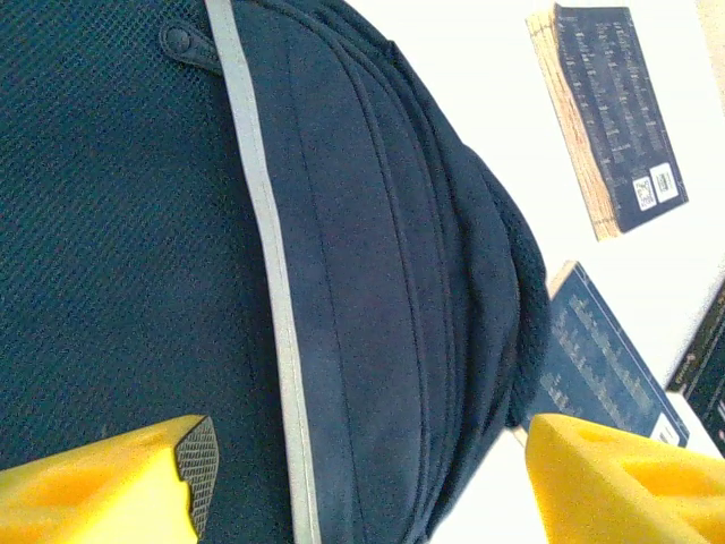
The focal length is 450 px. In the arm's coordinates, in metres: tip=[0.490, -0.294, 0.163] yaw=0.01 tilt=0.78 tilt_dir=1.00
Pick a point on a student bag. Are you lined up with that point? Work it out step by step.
Student bag: at (374, 283)
Spot straight below the gripper: (284, 407)
Offset right in the picture ≈ 0.035 m
Offset up in the picture ≈ 0.043 m
Picture right, in the arm's axes = (cos(yaw), sin(yaw)) = (cos(0.01), sin(0.01)) = (1.000, 0.010)
Picture up, in the arm's axes = (-sin(yaw), cos(yaw)) = (-0.010, 1.000)
Move = offset right × picture right + offset up × picture up = 0.035 × (1.000, 0.010) + 0.043 × (-0.010, 1.000) = (0.035, 0.043) m
Goal = tip + move = (0.490, -0.294) + (0.035, 0.043) = (0.525, -0.251) m
Distance to move = √(0.035² + 0.043²) = 0.055 m
Lined up (within 0.02 m)? 0.055 ≥ 0.02, so no
